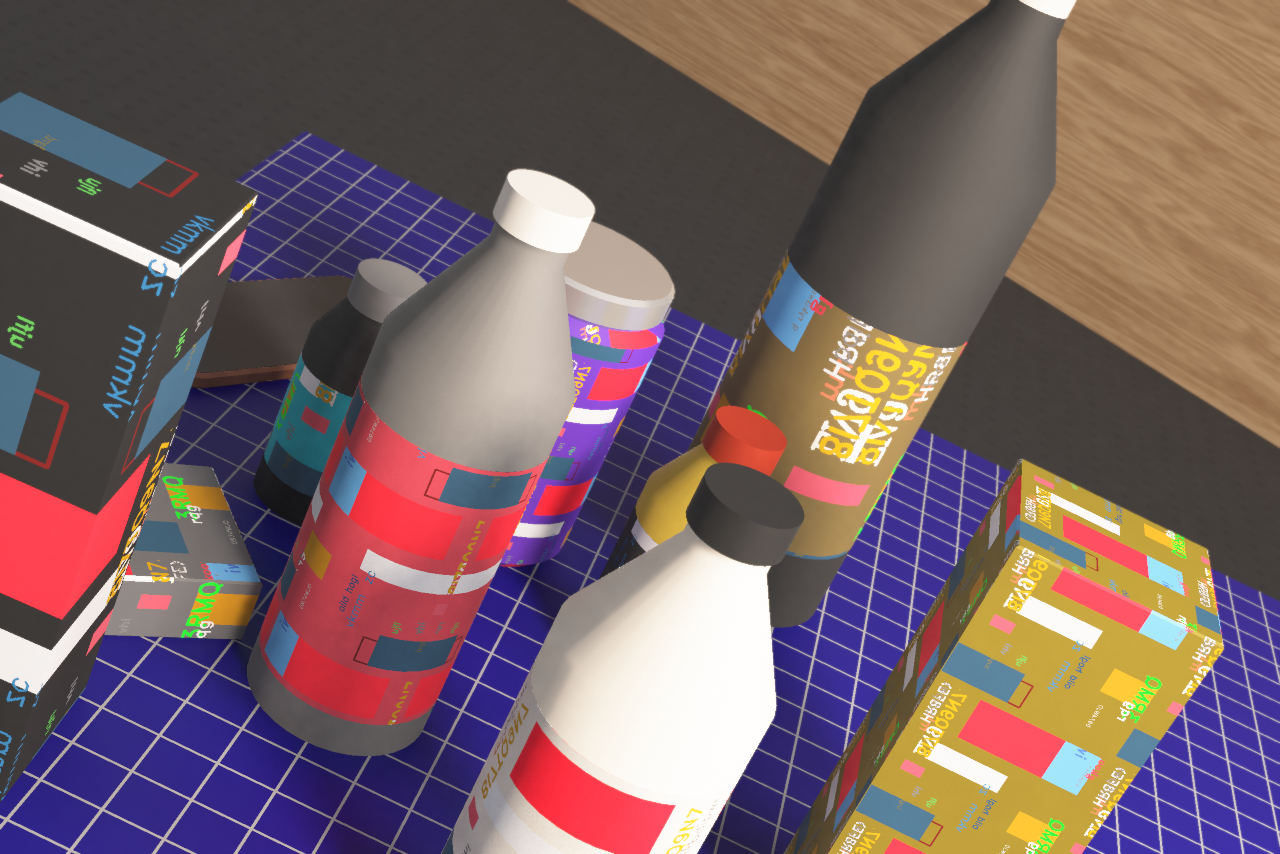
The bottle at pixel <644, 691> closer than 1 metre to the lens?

yes

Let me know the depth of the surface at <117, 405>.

0.514 metres or so.

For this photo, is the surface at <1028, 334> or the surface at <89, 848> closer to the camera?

The surface at <89, 848>, I think.

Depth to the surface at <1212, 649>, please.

About 0.576 metres.

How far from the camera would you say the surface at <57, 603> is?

I'd estimate 0.545 metres.

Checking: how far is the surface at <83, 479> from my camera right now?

The depth is 0.526 metres.

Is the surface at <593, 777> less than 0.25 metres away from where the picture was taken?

no

